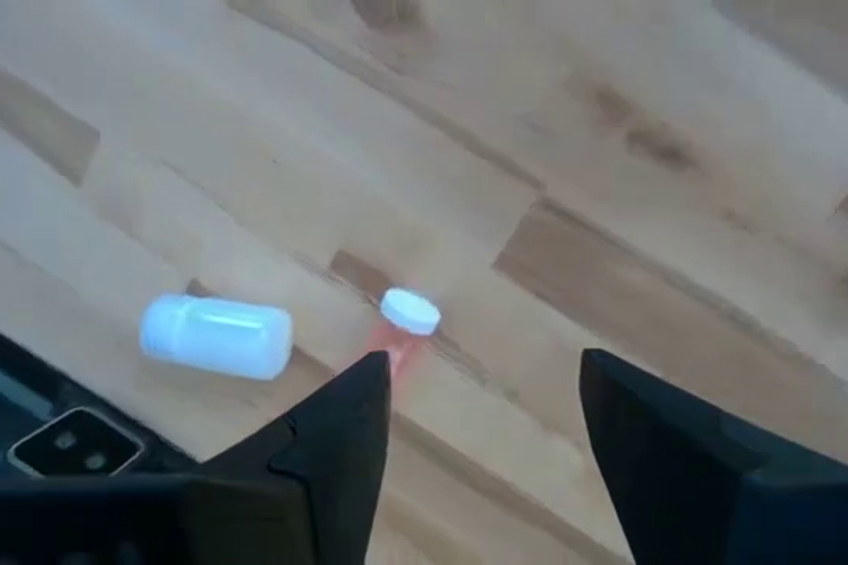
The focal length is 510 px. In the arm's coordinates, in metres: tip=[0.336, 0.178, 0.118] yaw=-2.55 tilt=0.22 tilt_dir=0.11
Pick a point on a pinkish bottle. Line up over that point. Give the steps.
Pinkish bottle: pixel (402, 327)
Spot straight below the gripper: (523, 253)
Offset right in the picture ~ -0.051 m
Offset up in the picture ~ -0.032 m
Picture right, in the arm's axes = (cos(yaw), sin(yaw)) = (cos(-2.55), sin(-2.55)) = (-0.830, -0.558)
Picture up, in the arm's axes = (-sin(yaw), cos(yaw)) = (0.558, -0.830)
Move = offset right * picture right + offset up * picture up = -0.051 * (-0.830, -0.558) + (-0.032) * (0.558, -0.830) = (0.024, 0.055) m
Goal = tip + move = (0.336, 0.178) + (0.024, 0.055) = (0.360, 0.233) m
Distance to move = sqrt(0.024**2 + 0.055**2) = 0.060 m
Already lined up (within 0.02 m)? 0.060 >= 0.02, so no
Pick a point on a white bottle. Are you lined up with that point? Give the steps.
White bottle: pixel (215, 339)
Spot straight below the gripper: (523, 253)
Offset right in the picture ~ -0.132 m
Offset up in the picture ~ -0.037 m
Picture right, in the arm's axes = (cos(yaw), sin(yaw)) = (cos(-2.55), sin(-2.55)) = (-0.830, -0.558)
Picture up, in the arm's axes = (-sin(yaw), cos(yaw)) = (0.558, -0.830)
Move = offset right * picture right + offset up * picture up = -0.132 * (-0.830, -0.558) + (-0.037) * (0.558, -0.830) = (0.089, 0.104) m
Goal = tip + move = (0.336, 0.178) + (0.089, 0.104) = (0.425, 0.282) m
Distance to move = sqrt(0.089**2 + 0.104**2) = 0.137 m
Lined up (within 0.02 m)? 0.137 >= 0.02, so no
